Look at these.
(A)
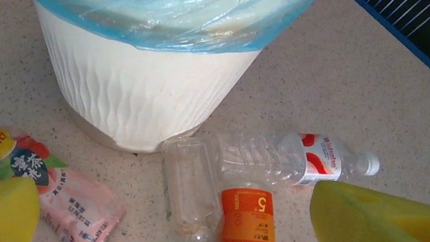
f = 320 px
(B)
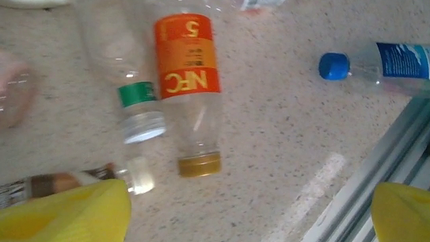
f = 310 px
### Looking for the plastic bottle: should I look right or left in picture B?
right

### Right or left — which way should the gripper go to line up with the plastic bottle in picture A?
left

